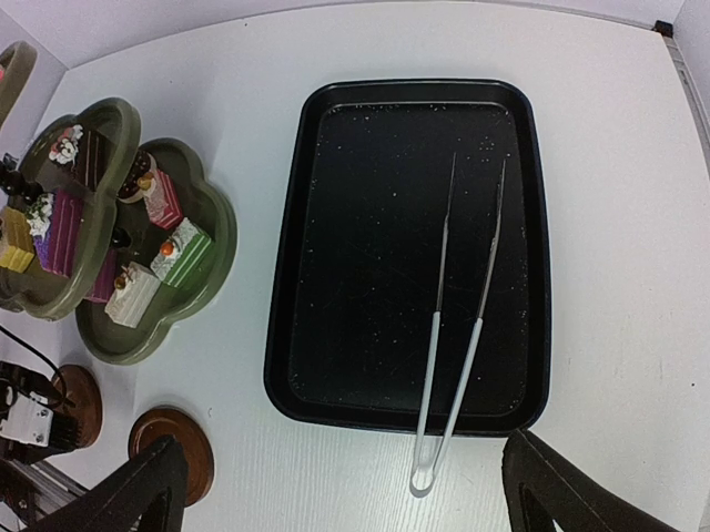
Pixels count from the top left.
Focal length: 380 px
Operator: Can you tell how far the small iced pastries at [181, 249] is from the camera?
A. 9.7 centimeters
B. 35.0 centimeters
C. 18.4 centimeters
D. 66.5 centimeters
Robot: B
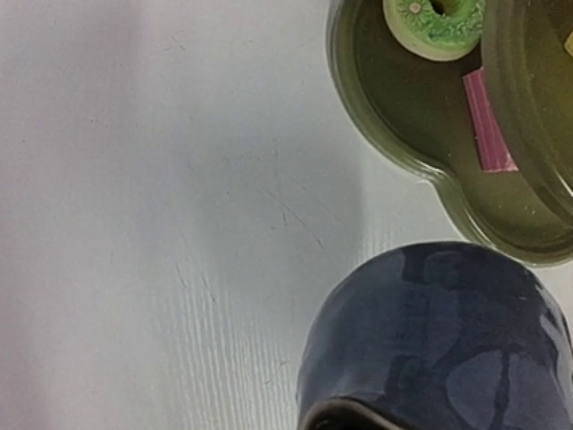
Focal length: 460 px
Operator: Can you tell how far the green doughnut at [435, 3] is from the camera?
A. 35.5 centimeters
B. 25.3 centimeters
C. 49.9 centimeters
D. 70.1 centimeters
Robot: B
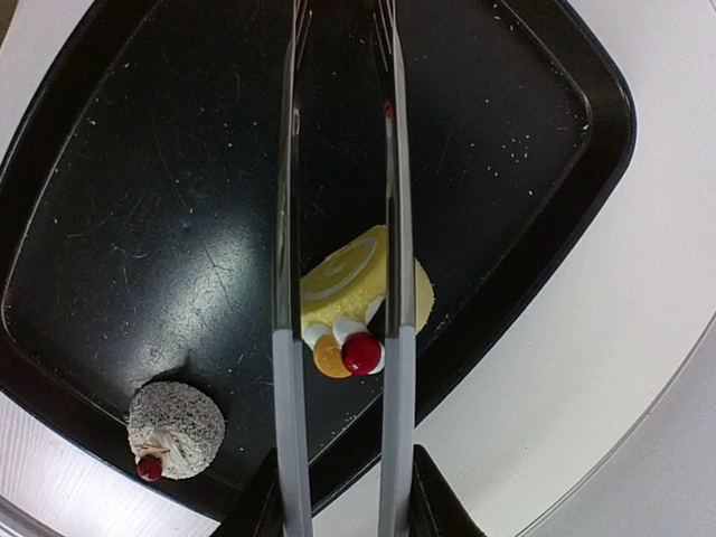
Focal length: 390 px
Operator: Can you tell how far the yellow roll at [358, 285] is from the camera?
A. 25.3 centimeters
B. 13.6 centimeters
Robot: B
